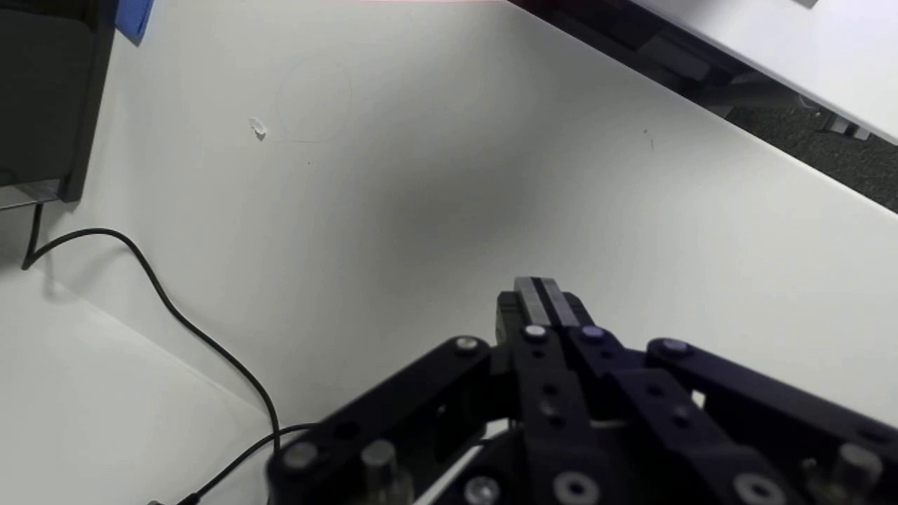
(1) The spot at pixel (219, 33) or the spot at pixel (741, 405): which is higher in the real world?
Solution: It's the spot at pixel (741, 405).
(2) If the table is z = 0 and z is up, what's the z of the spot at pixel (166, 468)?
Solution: It's 0.127 metres up.
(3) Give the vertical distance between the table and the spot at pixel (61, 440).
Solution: Its height is 0.161 metres.
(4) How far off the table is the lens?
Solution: It's 0.483 metres up.
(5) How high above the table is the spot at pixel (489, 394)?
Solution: Its height is 0.377 metres.
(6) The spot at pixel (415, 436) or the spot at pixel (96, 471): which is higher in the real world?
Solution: It's the spot at pixel (415, 436).
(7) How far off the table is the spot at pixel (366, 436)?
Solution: It's 0.412 metres up.
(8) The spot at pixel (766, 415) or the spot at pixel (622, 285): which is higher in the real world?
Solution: It's the spot at pixel (766, 415).
